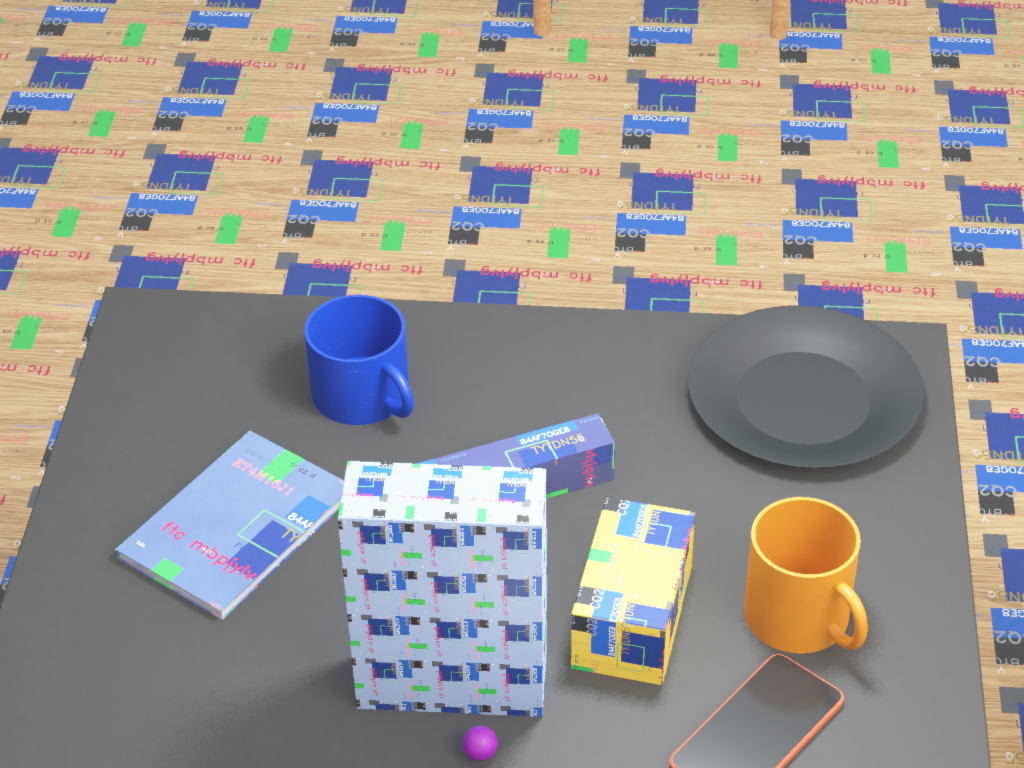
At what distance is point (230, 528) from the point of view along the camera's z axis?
70.76 inches

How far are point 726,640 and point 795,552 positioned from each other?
0.312 ft

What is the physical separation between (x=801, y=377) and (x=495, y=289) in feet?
3.612

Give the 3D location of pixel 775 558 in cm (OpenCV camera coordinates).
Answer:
(21.6, 14.3, 174.7)

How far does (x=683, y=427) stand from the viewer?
1894 millimetres

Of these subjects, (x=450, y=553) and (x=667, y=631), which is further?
(x=667, y=631)

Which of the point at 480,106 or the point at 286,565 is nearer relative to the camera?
the point at 286,565

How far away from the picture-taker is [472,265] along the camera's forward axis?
3027 mm

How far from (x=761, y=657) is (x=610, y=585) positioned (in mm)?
141

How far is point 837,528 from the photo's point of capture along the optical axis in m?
1.706

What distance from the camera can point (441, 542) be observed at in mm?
1530

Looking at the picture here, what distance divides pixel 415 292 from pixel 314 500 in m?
1.189

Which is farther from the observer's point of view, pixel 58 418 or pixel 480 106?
pixel 480 106

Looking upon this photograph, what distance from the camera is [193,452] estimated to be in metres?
1.879

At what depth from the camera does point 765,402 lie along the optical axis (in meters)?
1.910

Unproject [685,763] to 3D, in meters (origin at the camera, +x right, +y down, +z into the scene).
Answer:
(0.132, 0.289, 1.621)

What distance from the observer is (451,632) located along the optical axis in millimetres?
1600
